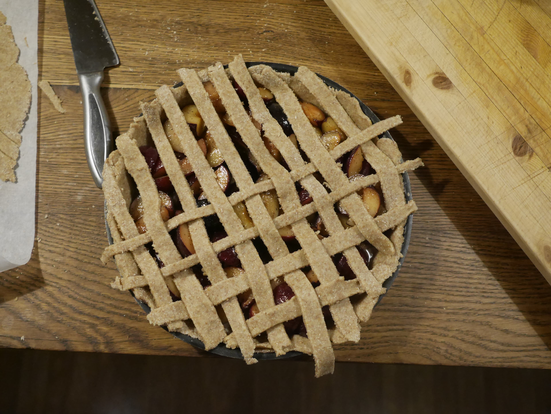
camera to the pastry crumb at x=52, y=96 distance pls Answer: 55.6 cm
How far is it from the pastry crumb at x=52, y=96 over to the knife handle at x=96, y=124? Answer: 7.0 cm
Q: distance between the dark metal pie pan at x=385, y=284 and the spot at x=241, y=244? Answer: 12.5 cm
